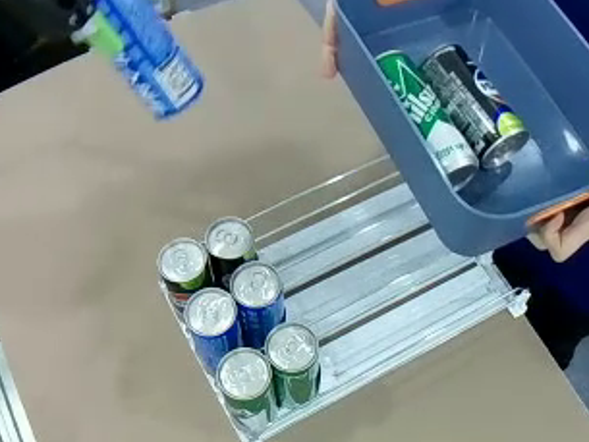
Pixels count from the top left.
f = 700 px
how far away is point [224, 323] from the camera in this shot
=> 66.9 cm
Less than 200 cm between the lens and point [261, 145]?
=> yes
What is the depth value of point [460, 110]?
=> 59.8 cm
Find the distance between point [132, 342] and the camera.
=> 81.6 cm
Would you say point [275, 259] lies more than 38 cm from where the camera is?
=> yes
